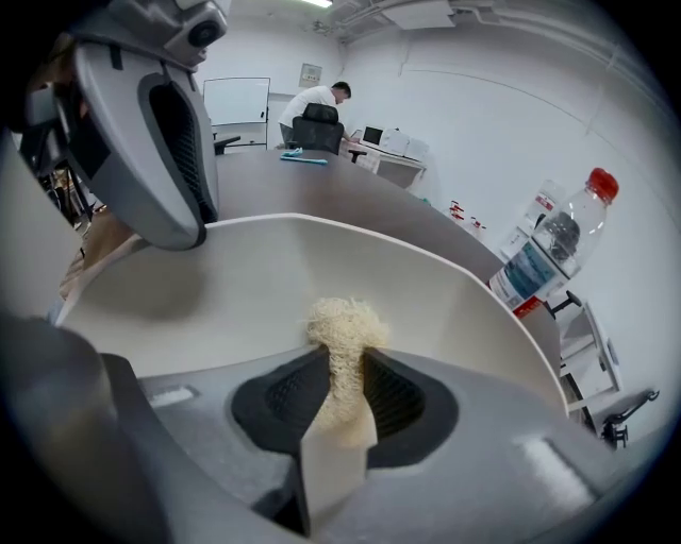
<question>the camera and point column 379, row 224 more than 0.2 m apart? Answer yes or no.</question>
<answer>Yes.</answer>
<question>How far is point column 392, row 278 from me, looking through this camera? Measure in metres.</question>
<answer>0.103</answer>
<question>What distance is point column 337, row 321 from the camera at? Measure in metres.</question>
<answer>0.114</answer>
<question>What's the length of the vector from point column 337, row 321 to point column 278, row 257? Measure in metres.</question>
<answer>0.061</answer>
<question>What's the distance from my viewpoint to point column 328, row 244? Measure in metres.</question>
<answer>0.099</answer>
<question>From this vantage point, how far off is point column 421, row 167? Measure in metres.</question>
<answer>2.001</answer>
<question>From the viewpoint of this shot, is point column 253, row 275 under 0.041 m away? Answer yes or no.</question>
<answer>No.</answer>
